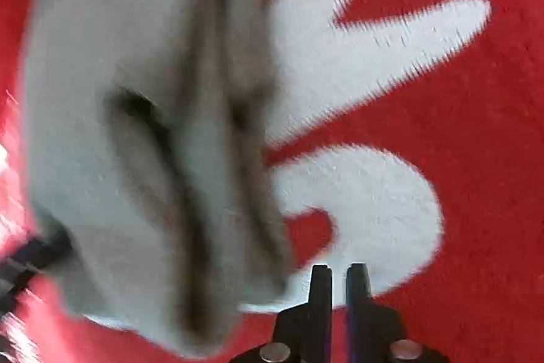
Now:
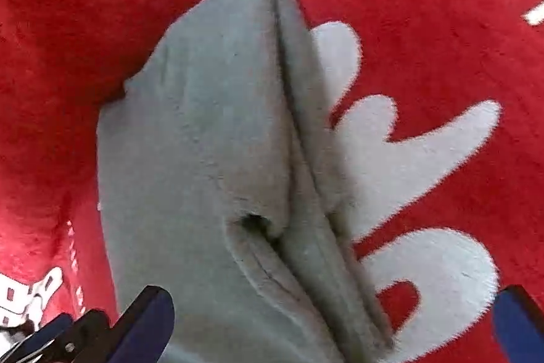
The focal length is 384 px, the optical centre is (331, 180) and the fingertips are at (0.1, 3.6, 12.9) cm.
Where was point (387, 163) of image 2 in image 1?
[328, 51]
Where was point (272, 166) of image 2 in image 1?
[170, 35]
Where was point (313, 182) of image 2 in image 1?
[220, 61]
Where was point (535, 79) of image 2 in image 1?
out of view
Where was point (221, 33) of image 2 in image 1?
out of view
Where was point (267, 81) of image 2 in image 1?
out of view
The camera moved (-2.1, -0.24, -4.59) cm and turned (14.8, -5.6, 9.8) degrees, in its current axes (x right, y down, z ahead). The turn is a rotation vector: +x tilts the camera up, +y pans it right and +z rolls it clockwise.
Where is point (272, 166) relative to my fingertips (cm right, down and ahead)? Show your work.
Match in image 1: (170, 35)
Lens distortion: too large to triangulate
Depth by eye ≈ 17.6 cm
Right of the camera = (x - centre x) * depth / focal length = (272 - 331) * 17.6 / 384 = -2.7 cm
Down from the camera = (y - centre y) * depth / focal length = (166 - 180) * 17.6 / 384 = -0.6 cm
From the fingertips = (right, down, depth) - fingertips = (-2.7, -0.6, 17.6) - (0.1, 3.6, 12.9) = (-2.8, -4.2, 4.7) cm
Between the fingers? no
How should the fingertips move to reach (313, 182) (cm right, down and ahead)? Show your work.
Match in image 1: (220, 61)
Lens distortion: too large to triangulate
Depth by eye ≈ 18.5 cm
Right of the camera = (x - centre x) * depth / focal length = (313 - 331) * 18.5 / 384 = -0.9 cm
Down from the camera = (y - centre y) * depth / focal length = (182 - 180) * 18.5 / 384 = 0.1 cm
From the fingertips = (right, down, depth) - fingertips = (-0.9, 0.1, 18.5) - (0.1, 3.6, 12.9) = (-1.0, -3.5, 5.6) cm
Between the fingers? no
